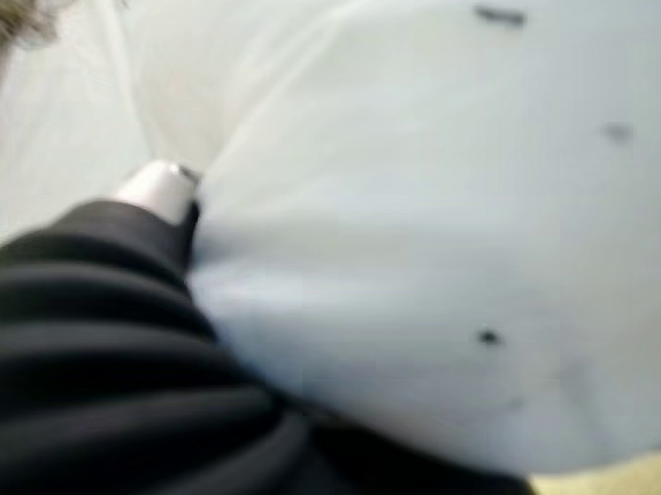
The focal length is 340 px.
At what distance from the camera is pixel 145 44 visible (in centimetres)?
39.6

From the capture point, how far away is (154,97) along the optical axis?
34.4 centimetres

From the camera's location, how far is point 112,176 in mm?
317

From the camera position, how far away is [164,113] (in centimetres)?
32.7

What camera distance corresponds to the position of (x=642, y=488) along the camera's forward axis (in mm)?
376
